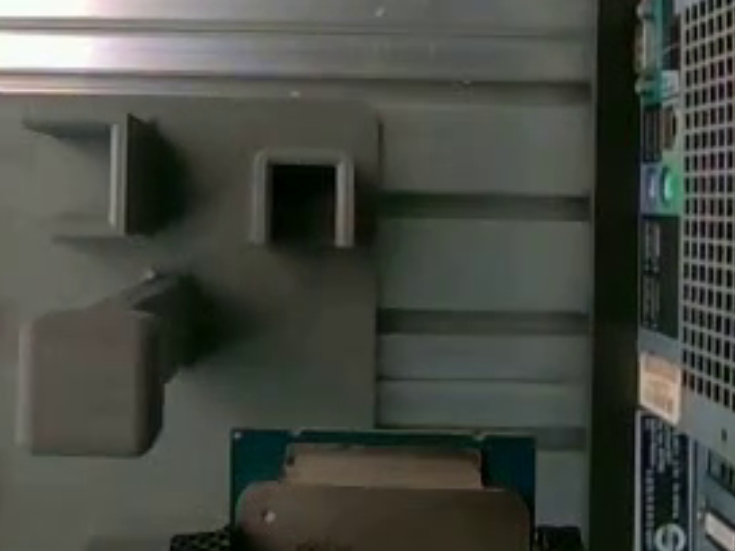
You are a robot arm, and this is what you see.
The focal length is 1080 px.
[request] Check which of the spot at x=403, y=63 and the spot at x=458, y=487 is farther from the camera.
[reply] the spot at x=403, y=63
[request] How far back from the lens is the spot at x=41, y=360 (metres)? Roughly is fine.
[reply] roughly 0.22 meters
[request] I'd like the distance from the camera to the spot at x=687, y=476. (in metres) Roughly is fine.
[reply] roughly 0.36 meters
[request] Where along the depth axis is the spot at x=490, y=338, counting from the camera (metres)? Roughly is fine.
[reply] roughly 0.38 meters
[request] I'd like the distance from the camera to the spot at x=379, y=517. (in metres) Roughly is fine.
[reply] roughly 0.16 meters
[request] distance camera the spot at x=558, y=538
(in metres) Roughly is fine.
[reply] roughly 0.16 meters
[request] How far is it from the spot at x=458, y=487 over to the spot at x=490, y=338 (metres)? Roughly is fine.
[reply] roughly 0.22 meters
